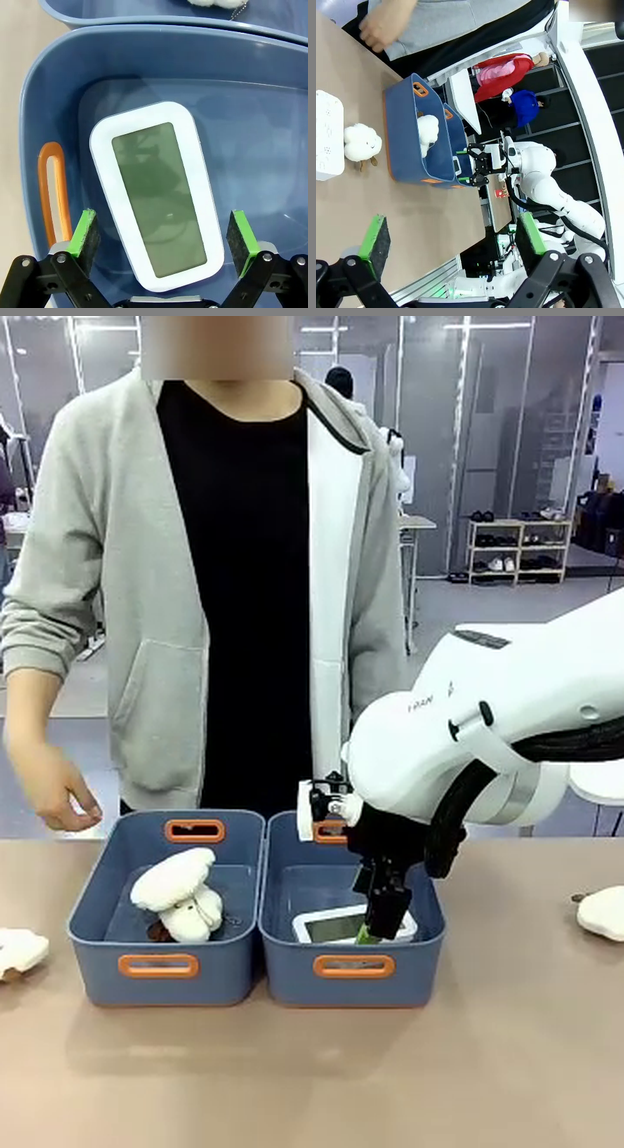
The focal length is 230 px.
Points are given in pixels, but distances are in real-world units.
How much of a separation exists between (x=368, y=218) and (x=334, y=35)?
1.352ft

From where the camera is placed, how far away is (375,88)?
0.543 metres

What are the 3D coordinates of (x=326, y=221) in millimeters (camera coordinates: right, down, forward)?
(-231, 110, 314)

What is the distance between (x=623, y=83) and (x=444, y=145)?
16.757 ft

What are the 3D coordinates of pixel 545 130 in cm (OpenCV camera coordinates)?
(166.1, -51.4, 492.6)

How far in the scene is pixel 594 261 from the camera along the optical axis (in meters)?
0.090

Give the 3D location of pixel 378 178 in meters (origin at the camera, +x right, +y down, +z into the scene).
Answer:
(-0.200, 0.053, 0.481)

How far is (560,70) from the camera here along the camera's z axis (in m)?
4.972

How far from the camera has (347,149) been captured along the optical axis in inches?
14.75

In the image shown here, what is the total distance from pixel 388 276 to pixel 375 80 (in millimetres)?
475

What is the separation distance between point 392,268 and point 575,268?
0.448 meters

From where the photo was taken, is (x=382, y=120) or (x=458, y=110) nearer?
(x=382, y=120)

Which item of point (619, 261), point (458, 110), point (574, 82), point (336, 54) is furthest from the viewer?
point (574, 82)

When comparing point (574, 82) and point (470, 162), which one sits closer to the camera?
point (470, 162)

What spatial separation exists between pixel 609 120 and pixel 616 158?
2.591ft

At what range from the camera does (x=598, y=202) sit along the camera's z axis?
166.00 inches

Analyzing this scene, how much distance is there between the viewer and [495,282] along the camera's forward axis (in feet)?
3.049

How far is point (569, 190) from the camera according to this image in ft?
14.840

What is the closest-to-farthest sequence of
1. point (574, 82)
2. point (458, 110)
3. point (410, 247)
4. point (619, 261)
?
1. point (410, 247)
2. point (458, 110)
3. point (619, 261)
4. point (574, 82)

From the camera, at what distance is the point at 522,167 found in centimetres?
76.0

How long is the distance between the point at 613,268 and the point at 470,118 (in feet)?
14.261

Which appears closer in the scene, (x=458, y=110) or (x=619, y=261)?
(x=458, y=110)

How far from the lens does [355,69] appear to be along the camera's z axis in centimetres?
47.4
